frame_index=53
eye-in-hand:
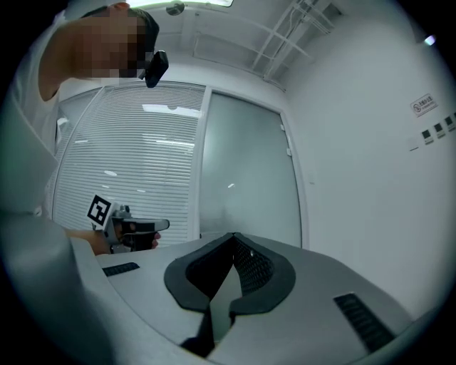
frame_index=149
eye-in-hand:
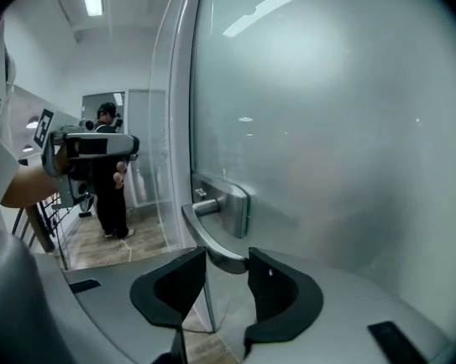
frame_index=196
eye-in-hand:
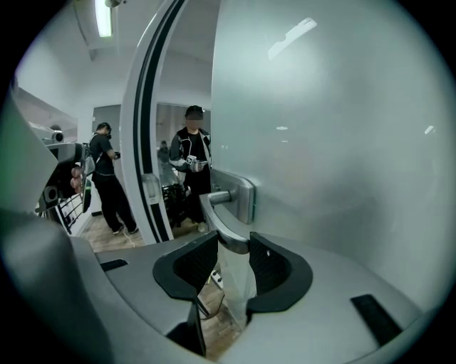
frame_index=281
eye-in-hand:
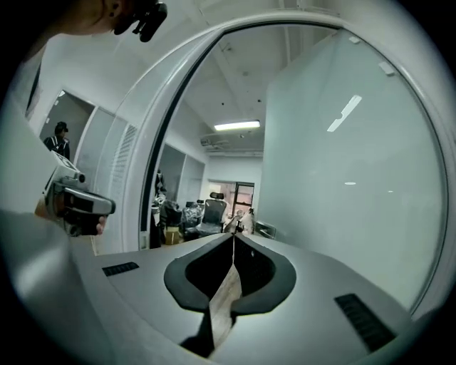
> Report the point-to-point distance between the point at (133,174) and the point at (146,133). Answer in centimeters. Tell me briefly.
About 13.1 cm, straight-line.
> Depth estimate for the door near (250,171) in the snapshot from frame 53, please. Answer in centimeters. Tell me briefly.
About 83.1 cm from the camera.
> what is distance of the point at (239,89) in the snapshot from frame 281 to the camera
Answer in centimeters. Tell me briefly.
Approximately 216.8 cm.
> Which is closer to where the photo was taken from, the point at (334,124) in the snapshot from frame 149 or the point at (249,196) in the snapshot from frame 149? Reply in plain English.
Looks like the point at (334,124) in the snapshot from frame 149.
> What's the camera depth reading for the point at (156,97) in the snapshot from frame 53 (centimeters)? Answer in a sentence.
It's 69.8 cm away.
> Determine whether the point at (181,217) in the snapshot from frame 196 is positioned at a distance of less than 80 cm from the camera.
no
